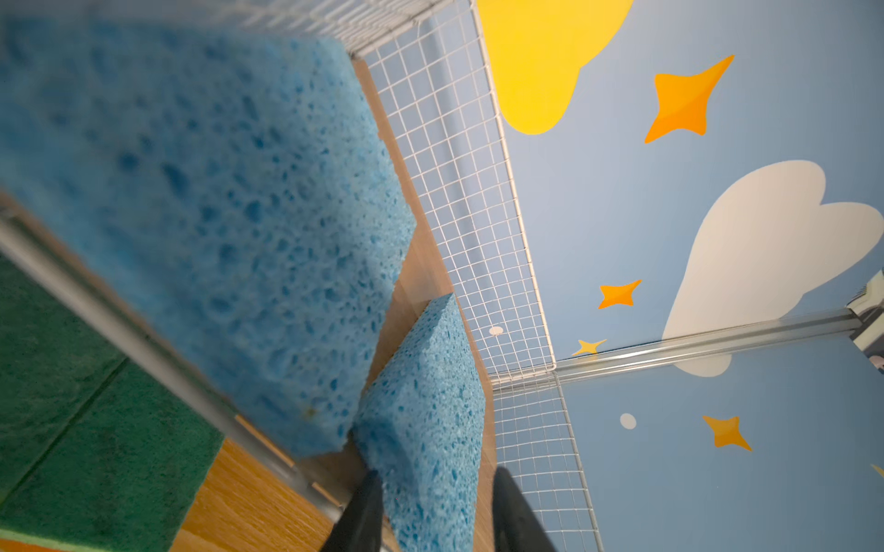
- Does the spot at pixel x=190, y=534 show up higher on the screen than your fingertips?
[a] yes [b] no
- b
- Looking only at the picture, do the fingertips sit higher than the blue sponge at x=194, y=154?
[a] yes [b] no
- b
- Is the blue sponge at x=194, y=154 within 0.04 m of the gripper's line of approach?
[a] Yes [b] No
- b
